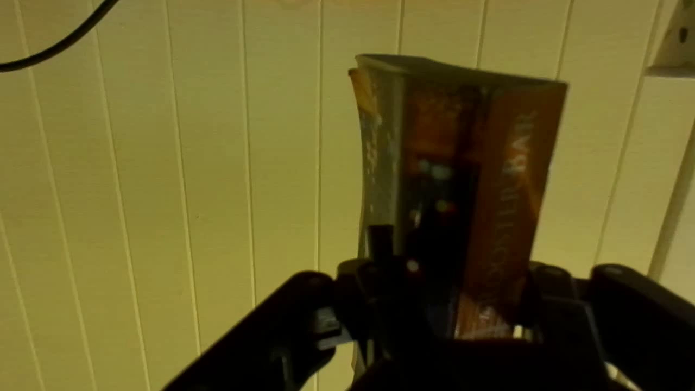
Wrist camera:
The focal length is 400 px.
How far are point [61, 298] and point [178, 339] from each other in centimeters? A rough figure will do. 17 cm.
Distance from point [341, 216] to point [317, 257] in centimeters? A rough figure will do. 6 cm.
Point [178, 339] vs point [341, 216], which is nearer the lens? Point [341, 216].
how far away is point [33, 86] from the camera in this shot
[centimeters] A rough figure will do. 46 cm.
